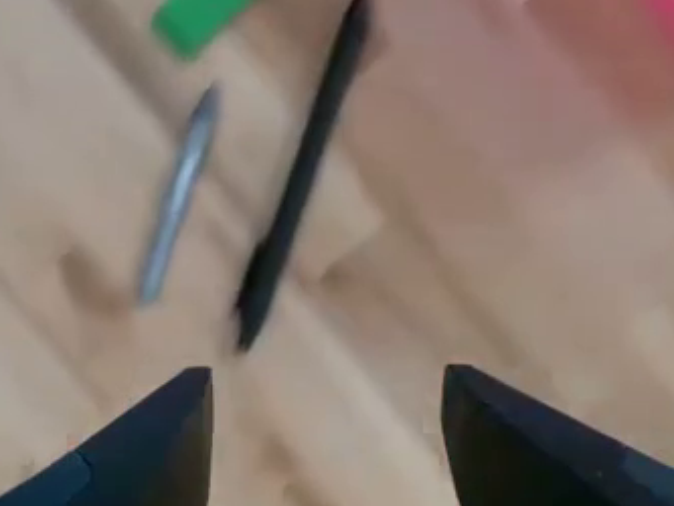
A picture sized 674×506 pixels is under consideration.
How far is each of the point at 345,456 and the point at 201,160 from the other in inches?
5.17

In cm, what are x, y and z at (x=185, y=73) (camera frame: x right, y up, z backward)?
(-5.9, 7.0, -25.4)

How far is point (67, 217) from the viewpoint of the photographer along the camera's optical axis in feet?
0.847

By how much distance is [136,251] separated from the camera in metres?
0.259

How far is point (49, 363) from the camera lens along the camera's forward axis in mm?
262

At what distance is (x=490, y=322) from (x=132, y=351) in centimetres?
14.3

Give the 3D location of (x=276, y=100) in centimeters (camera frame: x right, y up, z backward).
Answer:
(-2.4, 5.9, -25.4)

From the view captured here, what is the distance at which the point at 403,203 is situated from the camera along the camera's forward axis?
256 mm

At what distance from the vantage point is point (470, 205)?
256 mm

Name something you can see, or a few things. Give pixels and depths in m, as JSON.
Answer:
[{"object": "grey crayon", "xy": [177, 193], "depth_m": 0.254}]

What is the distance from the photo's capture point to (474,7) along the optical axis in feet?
0.825

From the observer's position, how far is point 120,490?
62 mm

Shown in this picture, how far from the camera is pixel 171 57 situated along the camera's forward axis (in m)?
0.254

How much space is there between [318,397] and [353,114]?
112 mm

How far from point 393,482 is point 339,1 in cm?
18.9
